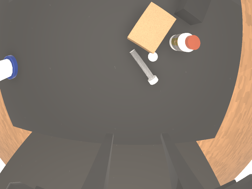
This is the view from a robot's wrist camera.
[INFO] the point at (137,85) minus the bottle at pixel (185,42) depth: 11.8 centimetres
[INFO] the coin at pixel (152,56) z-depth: 29.3 centimetres
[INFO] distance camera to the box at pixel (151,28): 21.9 centimetres
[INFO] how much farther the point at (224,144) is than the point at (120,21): 122.0 centimetres
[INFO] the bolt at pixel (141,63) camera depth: 28.5 centimetres
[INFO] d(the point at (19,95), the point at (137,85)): 45.7 centimetres
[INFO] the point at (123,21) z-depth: 26.1 centimetres
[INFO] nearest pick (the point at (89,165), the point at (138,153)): the point at (89,165)
